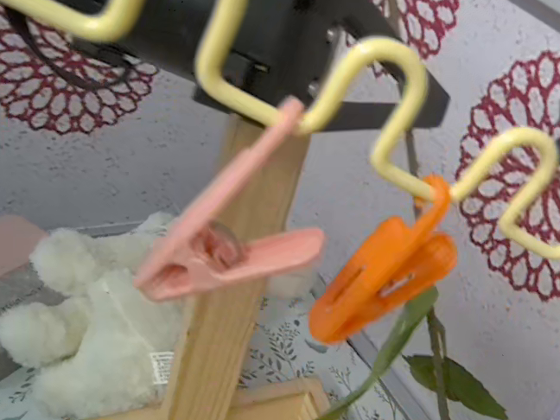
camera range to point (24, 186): 28.7 inches
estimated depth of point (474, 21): 21.1 inches
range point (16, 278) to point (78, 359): 4.5 inches
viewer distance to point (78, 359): 20.3 inches
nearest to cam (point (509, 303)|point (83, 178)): point (509, 303)
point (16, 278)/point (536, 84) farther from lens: point (16, 278)
